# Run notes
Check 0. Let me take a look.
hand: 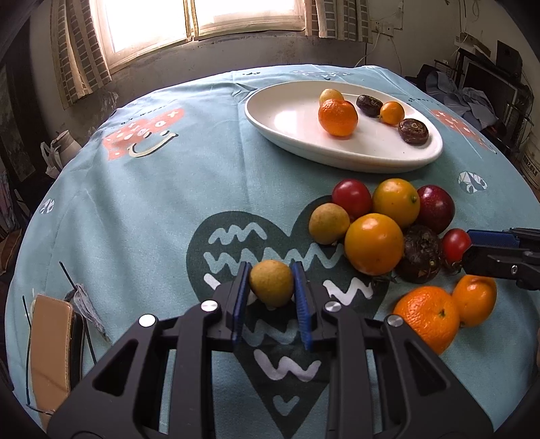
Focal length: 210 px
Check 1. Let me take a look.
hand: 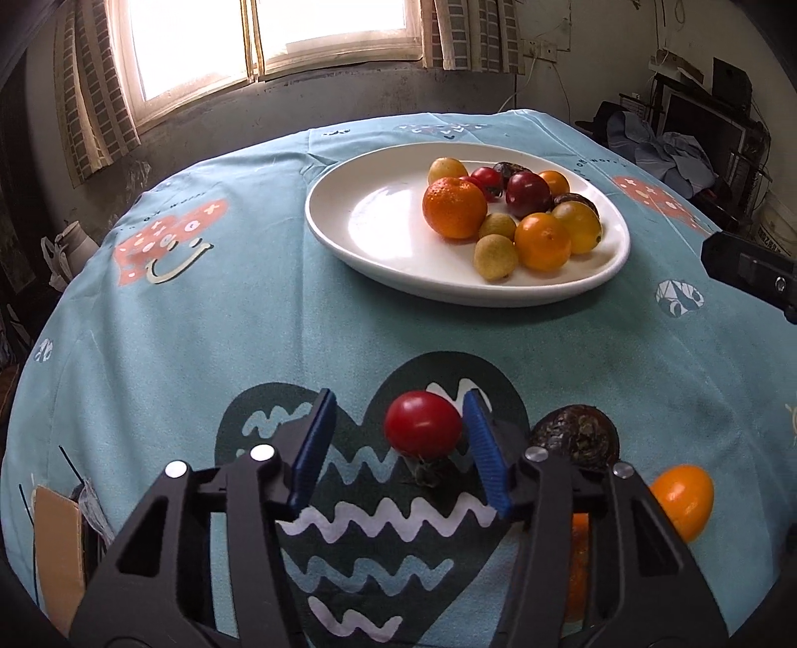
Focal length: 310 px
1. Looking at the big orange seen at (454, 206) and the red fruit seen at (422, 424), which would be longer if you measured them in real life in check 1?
big orange
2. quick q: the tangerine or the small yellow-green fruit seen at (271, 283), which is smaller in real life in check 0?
small yellow-green fruit
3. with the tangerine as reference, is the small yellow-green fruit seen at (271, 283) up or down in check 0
down
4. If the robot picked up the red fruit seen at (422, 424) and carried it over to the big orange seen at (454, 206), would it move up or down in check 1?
up
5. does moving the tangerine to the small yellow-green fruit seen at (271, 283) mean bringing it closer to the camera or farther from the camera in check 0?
closer
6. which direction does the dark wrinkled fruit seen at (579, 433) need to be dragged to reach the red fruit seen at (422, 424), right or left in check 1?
left
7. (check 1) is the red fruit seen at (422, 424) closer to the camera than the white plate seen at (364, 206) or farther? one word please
closer
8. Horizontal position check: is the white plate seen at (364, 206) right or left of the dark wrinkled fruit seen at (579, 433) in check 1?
left
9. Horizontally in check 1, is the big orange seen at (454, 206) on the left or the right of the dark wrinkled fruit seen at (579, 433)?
left
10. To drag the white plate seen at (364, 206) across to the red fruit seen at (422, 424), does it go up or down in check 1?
down
